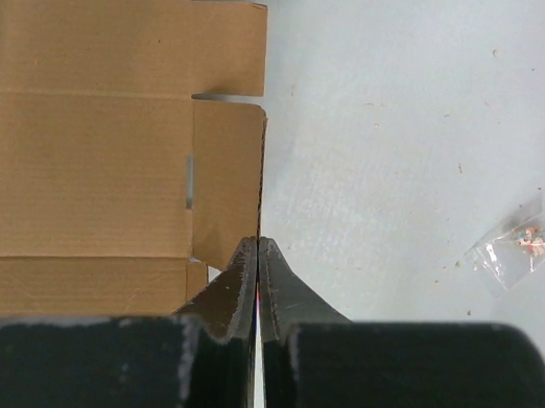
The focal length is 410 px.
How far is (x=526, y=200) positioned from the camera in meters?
0.263

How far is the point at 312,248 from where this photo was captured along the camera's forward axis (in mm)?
246

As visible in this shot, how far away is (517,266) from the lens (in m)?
0.268

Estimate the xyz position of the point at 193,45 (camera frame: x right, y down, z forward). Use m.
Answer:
(-0.042, -0.085, 0.216)

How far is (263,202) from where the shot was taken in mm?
237

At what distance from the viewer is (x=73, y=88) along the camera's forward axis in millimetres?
211

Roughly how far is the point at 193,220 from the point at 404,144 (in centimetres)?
13.3

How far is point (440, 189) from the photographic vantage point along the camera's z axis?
0.253 metres

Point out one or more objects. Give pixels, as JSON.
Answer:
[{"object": "tiny clear plastic scrap", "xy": [518, 250]}]

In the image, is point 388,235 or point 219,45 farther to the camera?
point 388,235

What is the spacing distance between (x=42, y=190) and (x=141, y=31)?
101 mm

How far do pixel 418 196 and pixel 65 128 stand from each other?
20.7 cm

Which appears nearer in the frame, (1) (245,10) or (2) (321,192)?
(1) (245,10)

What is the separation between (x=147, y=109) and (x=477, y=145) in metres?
0.197

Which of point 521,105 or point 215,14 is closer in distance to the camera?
point 215,14

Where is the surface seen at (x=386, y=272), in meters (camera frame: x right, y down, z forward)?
(0.071, 0.043, 0.257)

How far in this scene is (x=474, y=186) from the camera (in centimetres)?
25.6

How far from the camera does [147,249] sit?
232mm
